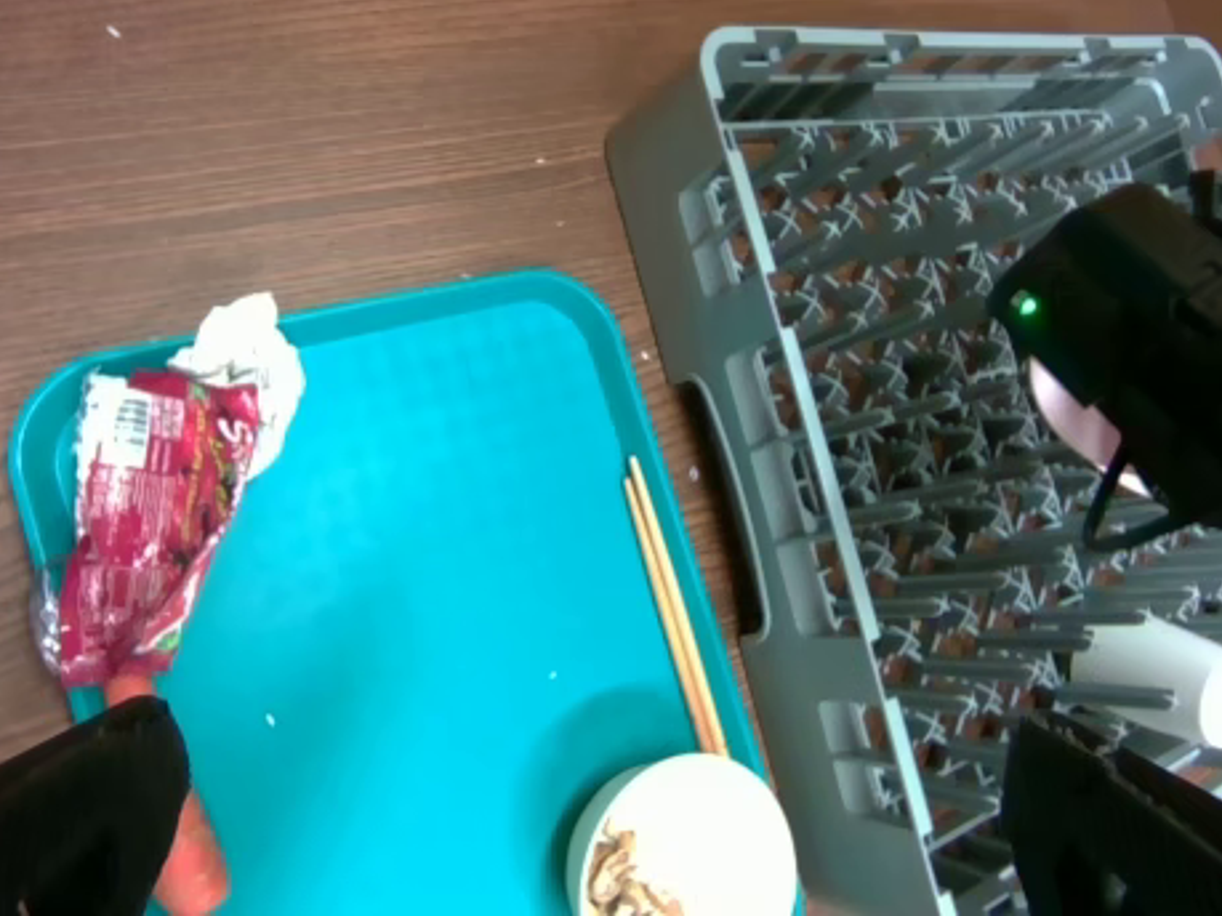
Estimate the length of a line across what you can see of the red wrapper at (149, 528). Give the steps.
True size: about 12.7 cm
Edges: (122, 671), (179, 376)
Apparent size = sqrt((179 - 122)^2 + (671 - 376)^2) = 300 px
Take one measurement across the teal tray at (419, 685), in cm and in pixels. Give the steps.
True size: about 27.4 cm
Edges: (161, 691), (688, 539)
Apparent size = sqrt((688 - 161)^2 + (691 - 539)^2) = 548 px
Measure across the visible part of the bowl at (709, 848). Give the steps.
True size: about 11.4 cm
Edges: (573, 834), (789, 834)
Apparent size = 789 - 573 = 216 px
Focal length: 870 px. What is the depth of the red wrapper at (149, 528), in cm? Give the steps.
Depth = focal length * true size / apparent size = 870 * 12.7 / 300 = 36.8 cm
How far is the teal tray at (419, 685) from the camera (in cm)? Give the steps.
Depth = focal length * true size / apparent size = 870 * 27.4 / 548 = 43.5 cm
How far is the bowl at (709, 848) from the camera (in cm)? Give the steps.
Depth = focal length * true size / apparent size = 870 * 11.4 / 216 = 45.9 cm
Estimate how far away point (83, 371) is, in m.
0.378
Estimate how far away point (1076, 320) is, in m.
0.323
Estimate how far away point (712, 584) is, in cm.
50.9
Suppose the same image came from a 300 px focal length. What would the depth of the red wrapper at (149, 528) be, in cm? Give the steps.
Depth = focal length * true size / apparent size = 300 * 12.7 / 300 = 12.7 cm
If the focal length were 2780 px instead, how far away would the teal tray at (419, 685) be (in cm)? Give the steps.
Depth = focal length * true size / apparent size = 2780 * 27.4 / 548 = 139.0 cm
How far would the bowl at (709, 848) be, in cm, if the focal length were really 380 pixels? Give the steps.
Depth = focal length * true size / apparent size = 380 * 11.4 / 216 = 20.1 cm
